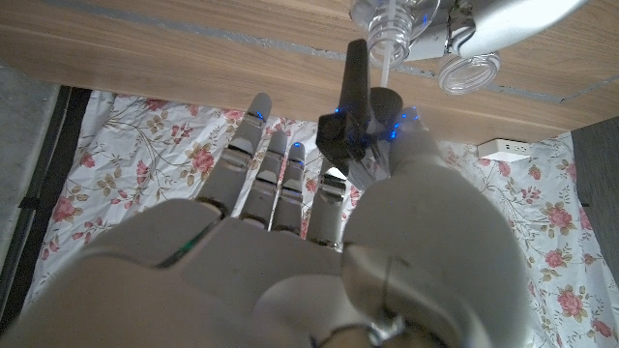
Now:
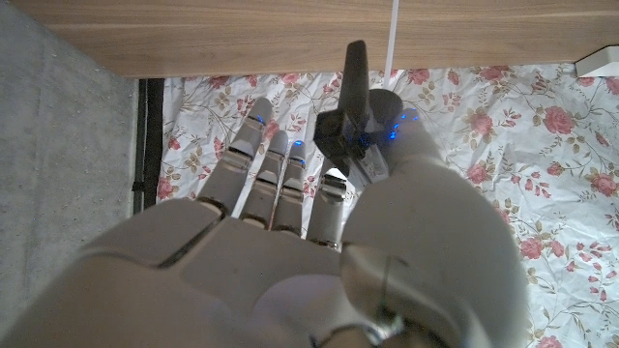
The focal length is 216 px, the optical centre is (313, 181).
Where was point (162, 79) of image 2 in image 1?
[88, 90]
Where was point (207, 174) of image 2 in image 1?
[122, 199]
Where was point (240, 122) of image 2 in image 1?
[171, 148]
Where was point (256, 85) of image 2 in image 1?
[197, 115]
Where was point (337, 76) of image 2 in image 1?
[280, 121]
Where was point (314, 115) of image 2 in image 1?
hidden
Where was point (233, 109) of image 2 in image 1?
[166, 135]
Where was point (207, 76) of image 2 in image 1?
[144, 97]
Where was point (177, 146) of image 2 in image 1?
[91, 164]
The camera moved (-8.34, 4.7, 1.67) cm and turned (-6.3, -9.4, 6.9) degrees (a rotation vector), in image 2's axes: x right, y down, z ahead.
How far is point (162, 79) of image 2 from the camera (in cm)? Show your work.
In image 1: (88, 90)
Lens distortion: small, but non-square pixels can throw off triangulation
Depth: about 60.8 cm
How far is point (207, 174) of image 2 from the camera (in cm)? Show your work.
In image 1: (122, 199)
Lens distortion: small
With the camera's turn undone = (122, 199) rotated by (6.3, 9.4, -6.9) degrees = (180, 193)
Parallax in x = 180 - 207 = -27 px
Pixels from centre = 180 - 313 = -133 px
Depth = (focal length * move right - pixels from centre * move ahead) / parallax = (216 * (-8.34) - (-133) * 1.67) / (-27) = (-1801.44 - (-222.11)) / (-27) = -1579.33 / (-27) = 58.5 cm
